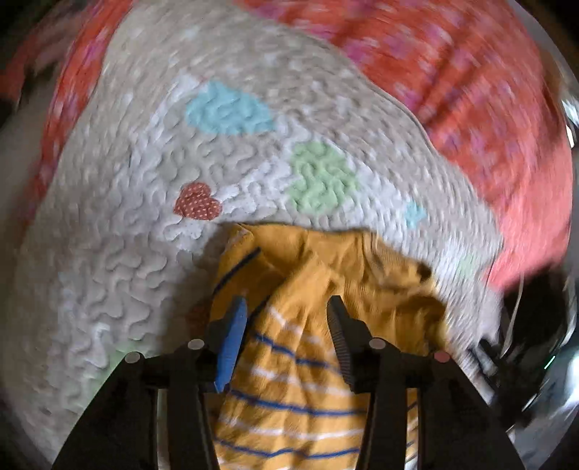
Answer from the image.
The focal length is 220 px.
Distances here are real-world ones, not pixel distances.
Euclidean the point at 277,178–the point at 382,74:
0.178 m.
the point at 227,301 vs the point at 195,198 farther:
The point at 195,198.
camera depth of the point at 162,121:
0.178 m.
